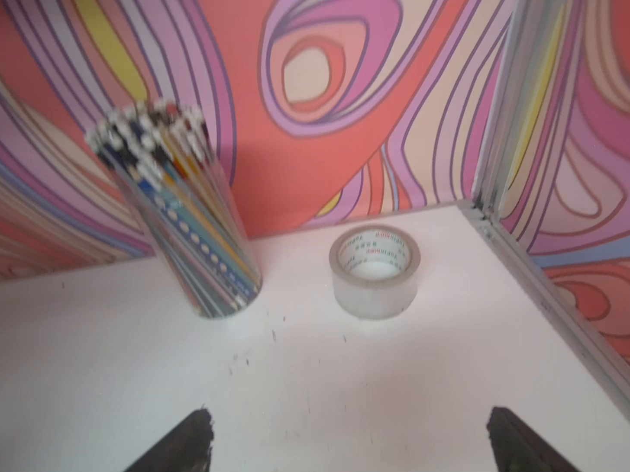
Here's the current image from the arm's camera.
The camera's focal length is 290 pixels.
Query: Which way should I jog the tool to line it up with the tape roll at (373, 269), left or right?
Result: right
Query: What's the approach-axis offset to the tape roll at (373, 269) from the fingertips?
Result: approx. 25.6 cm
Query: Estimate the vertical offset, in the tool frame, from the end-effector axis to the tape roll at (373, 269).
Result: 8.5 cm down
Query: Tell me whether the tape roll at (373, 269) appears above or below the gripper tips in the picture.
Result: above
